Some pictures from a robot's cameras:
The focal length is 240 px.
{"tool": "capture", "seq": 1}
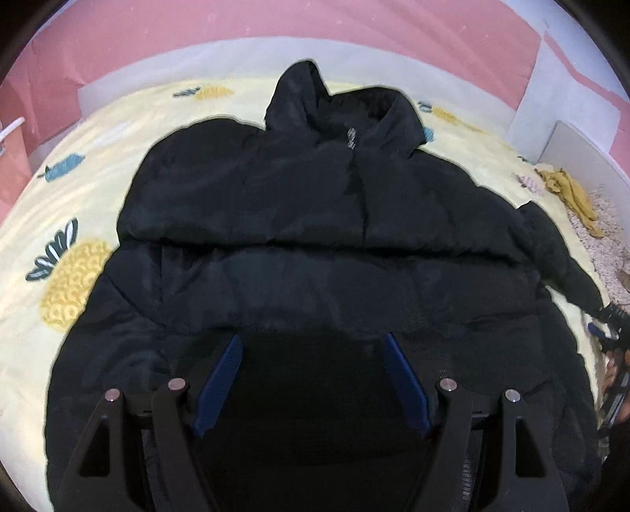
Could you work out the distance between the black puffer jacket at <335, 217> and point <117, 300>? 0.158 m.
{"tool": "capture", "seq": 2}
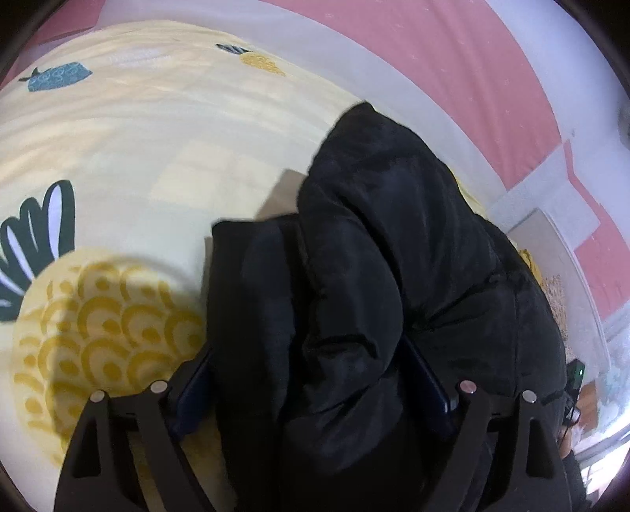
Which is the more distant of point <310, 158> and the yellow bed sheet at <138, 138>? Point <310, 158>.
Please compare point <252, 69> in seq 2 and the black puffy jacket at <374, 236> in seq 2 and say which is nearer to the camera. The black puffy jacket at <374, 236> in seq 2.
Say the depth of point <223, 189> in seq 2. 0.156 m.
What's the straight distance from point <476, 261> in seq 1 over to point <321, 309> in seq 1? 0.158 m.
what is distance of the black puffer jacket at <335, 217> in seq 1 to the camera 0.165 m.
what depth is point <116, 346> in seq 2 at 0.072 m.
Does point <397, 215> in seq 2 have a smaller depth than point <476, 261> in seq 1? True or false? True.
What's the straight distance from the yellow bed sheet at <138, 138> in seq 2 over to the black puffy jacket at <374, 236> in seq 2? 0.186 m.
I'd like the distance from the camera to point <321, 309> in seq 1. 0.138 m.
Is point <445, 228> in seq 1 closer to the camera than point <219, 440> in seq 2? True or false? False.
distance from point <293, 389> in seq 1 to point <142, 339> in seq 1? 0.088 m.
